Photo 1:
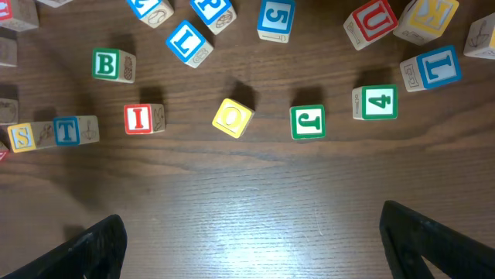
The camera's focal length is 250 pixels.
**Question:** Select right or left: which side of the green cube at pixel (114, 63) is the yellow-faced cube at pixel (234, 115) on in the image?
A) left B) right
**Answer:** B) right

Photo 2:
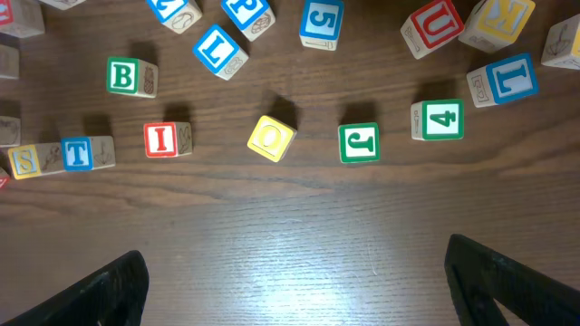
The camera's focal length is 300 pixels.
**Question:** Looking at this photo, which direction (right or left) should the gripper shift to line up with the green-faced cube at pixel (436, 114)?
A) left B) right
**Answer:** B) right

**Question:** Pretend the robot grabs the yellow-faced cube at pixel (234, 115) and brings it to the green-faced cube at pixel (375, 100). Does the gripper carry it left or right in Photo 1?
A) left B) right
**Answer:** B) right

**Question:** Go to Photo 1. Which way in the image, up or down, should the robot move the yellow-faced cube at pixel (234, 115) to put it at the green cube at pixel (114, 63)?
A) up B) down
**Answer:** A) up

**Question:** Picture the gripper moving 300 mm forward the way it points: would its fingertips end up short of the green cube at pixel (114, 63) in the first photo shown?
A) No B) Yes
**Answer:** A) No

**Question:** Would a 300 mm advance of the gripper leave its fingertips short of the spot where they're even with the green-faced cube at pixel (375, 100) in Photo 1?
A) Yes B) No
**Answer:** B) No

